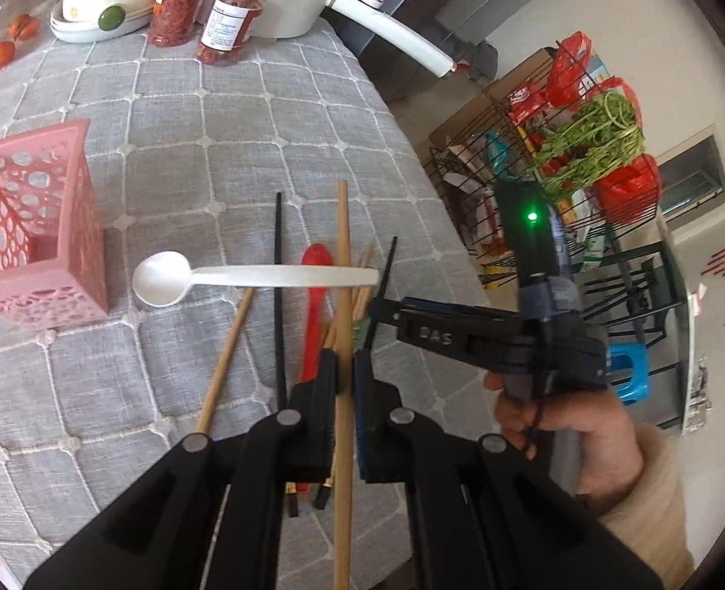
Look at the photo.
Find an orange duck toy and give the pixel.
Not in this picture.

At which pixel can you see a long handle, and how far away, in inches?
(x=391, y=39), 11.9 inches

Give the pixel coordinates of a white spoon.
(x=259, y=276)

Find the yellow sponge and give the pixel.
No yellow sponge visible.

